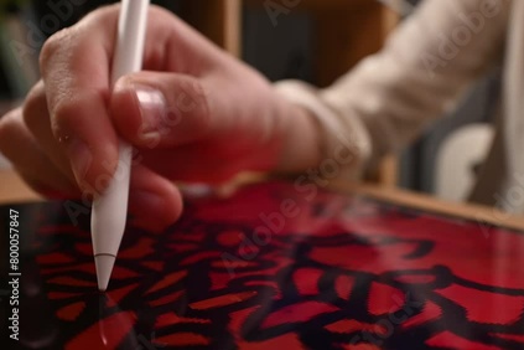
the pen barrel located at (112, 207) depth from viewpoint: 0.220 m
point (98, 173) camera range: 0.220 m
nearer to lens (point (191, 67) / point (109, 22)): Point (109, 22)
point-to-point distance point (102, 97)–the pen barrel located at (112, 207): 0.030 m
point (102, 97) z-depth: 0.230 m
